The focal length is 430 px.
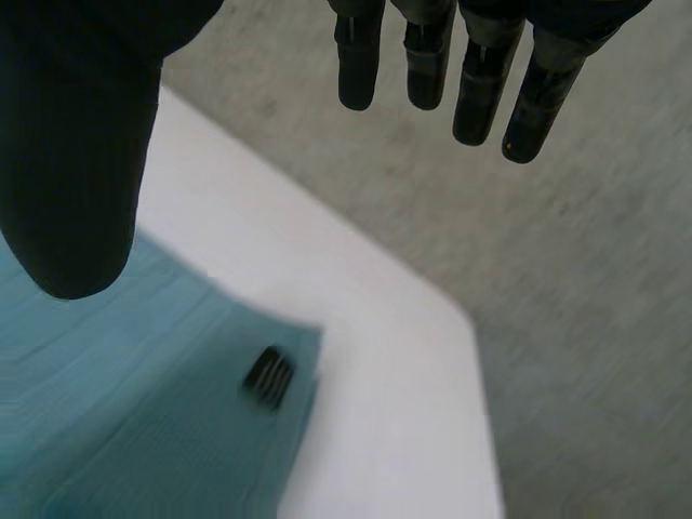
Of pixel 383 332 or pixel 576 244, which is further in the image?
pixel 576 244

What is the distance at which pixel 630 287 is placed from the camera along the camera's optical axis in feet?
2.005

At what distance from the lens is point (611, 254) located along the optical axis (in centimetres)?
60.2

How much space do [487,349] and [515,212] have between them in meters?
0.231

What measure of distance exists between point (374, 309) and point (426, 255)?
0.196m

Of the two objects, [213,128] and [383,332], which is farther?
[213,128]

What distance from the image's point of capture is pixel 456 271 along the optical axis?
659 millimetres

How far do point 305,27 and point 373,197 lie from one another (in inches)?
10.01

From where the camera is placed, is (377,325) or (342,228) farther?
(342,228)

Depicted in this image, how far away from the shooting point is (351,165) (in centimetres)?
63.6

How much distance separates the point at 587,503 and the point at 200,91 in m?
0.960

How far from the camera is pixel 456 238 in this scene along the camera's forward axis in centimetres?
64.1

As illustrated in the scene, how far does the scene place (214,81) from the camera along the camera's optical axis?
2.080ft

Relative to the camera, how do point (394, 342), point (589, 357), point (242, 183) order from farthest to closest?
1. point (589, 357)
2. point (242, 183)
3. point (394, 342)

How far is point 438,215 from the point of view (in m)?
0.635

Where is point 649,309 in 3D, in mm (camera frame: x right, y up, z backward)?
(449, -79, -617)

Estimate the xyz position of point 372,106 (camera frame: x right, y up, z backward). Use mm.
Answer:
(43, 211, -602)

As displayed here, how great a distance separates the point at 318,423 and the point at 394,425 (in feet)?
0.260

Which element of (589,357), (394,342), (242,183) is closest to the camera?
(394,342)

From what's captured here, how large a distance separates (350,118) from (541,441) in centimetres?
62.8

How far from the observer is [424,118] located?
0.593 meters

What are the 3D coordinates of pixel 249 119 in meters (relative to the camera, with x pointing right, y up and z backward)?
(-0.140, 0.206, -0.643)

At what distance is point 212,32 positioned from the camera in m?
0.611
